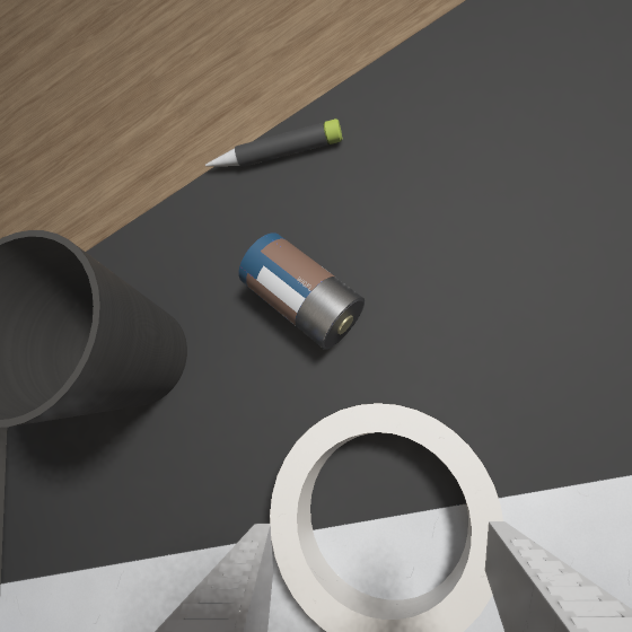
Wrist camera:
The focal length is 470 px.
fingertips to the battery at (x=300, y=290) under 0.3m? yep
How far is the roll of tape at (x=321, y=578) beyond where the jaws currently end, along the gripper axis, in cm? 7.0cm ahead.
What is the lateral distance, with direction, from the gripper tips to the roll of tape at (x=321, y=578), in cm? Close to 1.5cm left.
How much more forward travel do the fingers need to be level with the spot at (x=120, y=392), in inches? 3.9in forward.
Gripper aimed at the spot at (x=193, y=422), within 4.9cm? nope
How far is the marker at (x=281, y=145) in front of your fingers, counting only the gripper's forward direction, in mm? Estimated 191mm.
